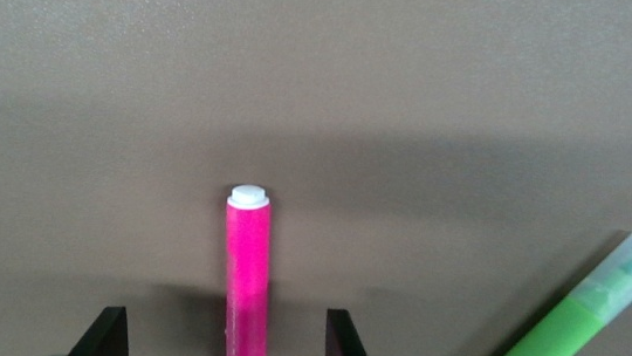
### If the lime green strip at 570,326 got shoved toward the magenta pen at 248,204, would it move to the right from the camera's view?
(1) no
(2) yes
1

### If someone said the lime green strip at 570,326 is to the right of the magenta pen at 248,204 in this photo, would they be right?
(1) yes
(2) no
1

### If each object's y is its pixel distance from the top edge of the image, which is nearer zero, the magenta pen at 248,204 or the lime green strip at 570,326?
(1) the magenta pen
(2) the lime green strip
1

